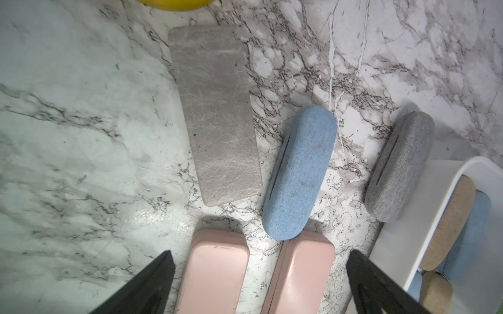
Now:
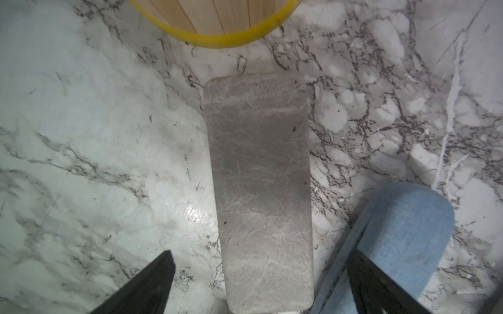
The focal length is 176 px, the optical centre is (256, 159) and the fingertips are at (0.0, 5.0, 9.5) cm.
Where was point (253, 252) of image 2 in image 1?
[217, 155]
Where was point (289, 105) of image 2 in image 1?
[230, 48]
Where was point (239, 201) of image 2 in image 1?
[203, 117]
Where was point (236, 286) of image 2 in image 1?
[208, 183]
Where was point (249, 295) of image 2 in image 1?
[217, 189]
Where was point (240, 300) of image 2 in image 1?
[212, 193]
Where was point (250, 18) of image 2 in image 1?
out of view
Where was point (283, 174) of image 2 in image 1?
[232, 96]
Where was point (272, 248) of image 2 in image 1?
[230, 151]
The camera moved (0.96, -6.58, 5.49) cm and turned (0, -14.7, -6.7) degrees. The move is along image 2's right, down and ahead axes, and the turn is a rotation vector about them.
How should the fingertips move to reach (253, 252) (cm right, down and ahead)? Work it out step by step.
In image 1: (217, 155)
Lens distortion: small
Without the rotation = (217, 155) rotated by (0, 14.7, 6.7) degrees = (263, 153)
Disparity in y = 153 - 252 = -99 px
Pixels from centre = 153 - 159 = -6 px
Depth = (focal length × move down - pixels from centre × move ahead) / disparity = (176 × (-6.58) - (-6) × 5.49) / (-99) = (-1158.08 - (-32.94)) / (-99) = -1125.14 / (-99) = 11.4 cm
Right of the camera ≈ -0.2 cm
Down from the camera ≈ 5.6 cm
Offset = (right, down, depth) - fingertips = (-0.2, 5.6, 11.4) - (0.0, 5.0, 9.5) = (-0.2, 0.6, 1.9) cm
Is that point where the fingertips would close? maybe
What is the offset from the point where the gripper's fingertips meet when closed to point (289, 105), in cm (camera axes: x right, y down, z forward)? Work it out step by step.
In image 1: (230, 48)
Lens distortion: small, but non-square pixels can throw off triangulation
Depth by eye ≈ 10.9 cm
Right of the camera ≈ 2.1 cm
Down from the camera ≈ -3.2 cm
Offset = (right, down, depth) - fingertips = (2.1, -3.2, 10.9) - (0.0, 5.0, 9.5) = (2.1, -8.2, 1.4) cm
Is that point where the fingertips would close? no
